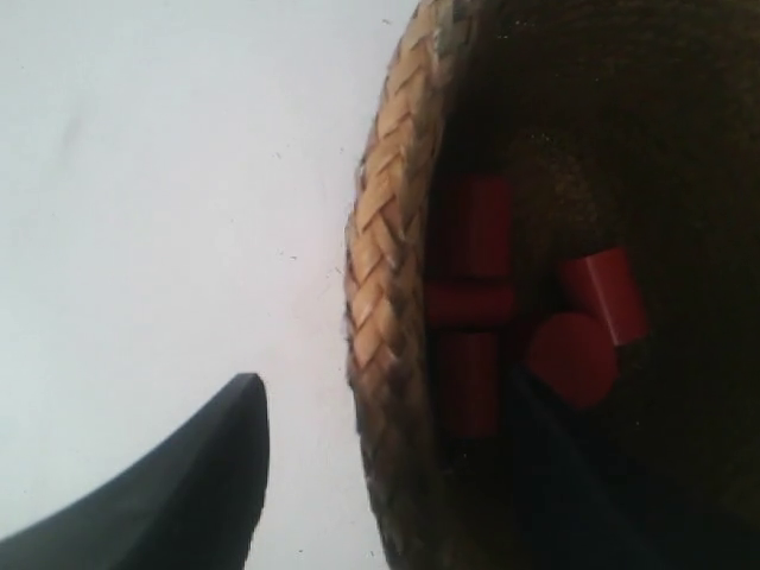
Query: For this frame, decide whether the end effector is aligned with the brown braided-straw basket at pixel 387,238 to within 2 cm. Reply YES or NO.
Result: NO
